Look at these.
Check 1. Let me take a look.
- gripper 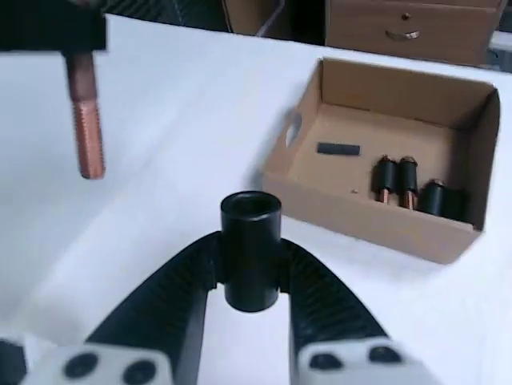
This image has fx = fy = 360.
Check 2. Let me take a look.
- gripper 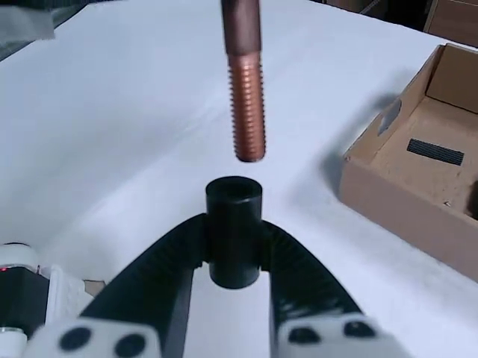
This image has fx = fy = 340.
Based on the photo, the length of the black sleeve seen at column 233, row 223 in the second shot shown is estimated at 5cm.
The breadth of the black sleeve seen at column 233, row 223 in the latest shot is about 2cm.
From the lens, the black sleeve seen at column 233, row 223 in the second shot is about 13cm away.
